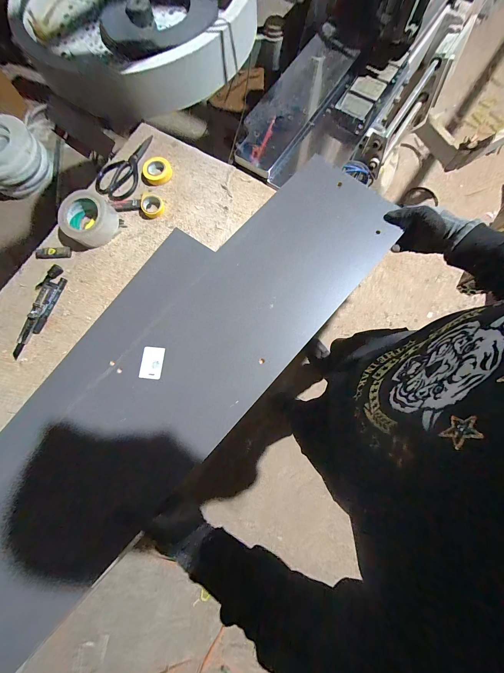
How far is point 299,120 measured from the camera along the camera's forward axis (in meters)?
0.637

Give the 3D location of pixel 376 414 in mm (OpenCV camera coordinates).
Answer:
(137, 86, 281)

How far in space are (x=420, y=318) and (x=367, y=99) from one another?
122.2 centimetres

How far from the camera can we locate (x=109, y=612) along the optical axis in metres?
1.258

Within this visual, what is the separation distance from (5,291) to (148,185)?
404 millimetres

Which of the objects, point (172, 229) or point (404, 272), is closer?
point (172, 229)

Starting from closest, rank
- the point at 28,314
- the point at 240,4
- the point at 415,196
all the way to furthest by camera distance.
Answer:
the point at 28,314 < the point at 240,4 < the point at 415,196

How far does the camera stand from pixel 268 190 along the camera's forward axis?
615 mm

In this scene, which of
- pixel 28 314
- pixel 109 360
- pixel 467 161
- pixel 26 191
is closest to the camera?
pixel 109 360

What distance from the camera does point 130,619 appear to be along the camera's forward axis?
1269 millimetres

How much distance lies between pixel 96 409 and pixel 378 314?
1541 millimetres

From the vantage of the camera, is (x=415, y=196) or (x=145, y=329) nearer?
(x=145, y=329)

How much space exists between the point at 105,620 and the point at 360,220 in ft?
6.580

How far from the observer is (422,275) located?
1744mm

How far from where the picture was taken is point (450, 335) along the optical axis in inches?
10.87

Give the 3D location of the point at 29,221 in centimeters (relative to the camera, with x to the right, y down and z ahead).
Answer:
(-144.0, -74.3, 164.5)

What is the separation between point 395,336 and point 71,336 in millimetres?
699

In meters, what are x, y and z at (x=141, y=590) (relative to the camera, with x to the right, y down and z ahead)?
(-0.587, 1.345, 1.349)

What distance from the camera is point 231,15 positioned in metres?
0.730

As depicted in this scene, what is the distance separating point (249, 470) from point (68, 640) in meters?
1.089

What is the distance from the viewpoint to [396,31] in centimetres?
65.3

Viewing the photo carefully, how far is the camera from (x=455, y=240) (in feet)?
1.571

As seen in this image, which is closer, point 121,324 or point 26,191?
point 121,324
